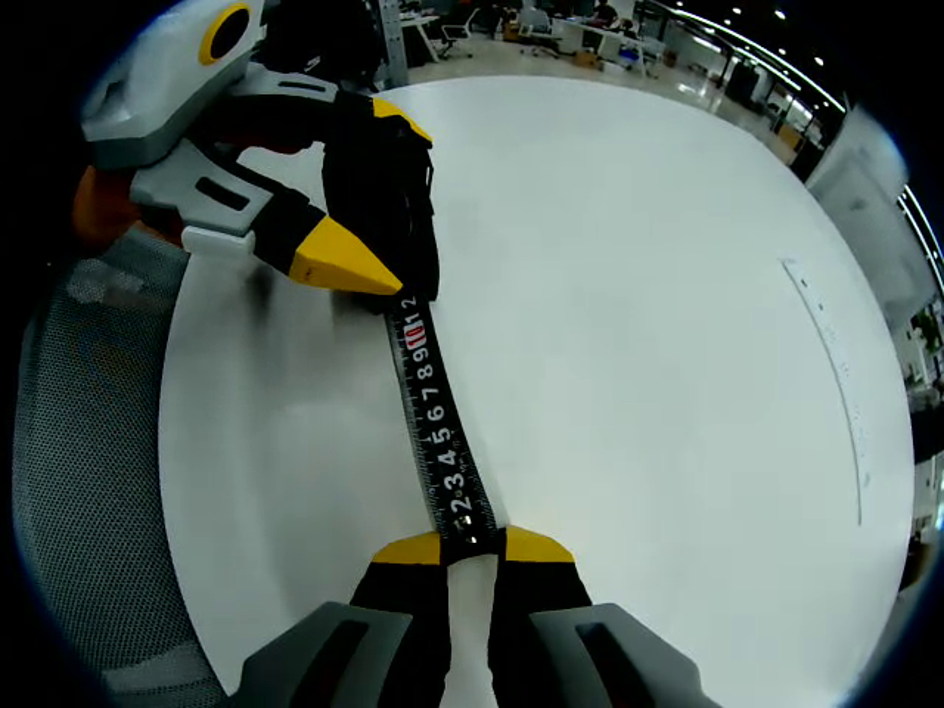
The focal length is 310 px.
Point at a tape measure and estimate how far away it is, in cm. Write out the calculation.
Position in the image: (453, 490)
Edges: (410, 436), (460, 420)
Size in pixels = sqrt((460 - 410)^2 + (436 - 420)^2) = 52 px
True size ≈ 2.0 cm
Depth = focal length * true size / size in pixels = 310 * 2.0 / 52 = 11.9 cm
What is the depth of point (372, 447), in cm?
13.3
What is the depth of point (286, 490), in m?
0.12
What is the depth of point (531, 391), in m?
0.14
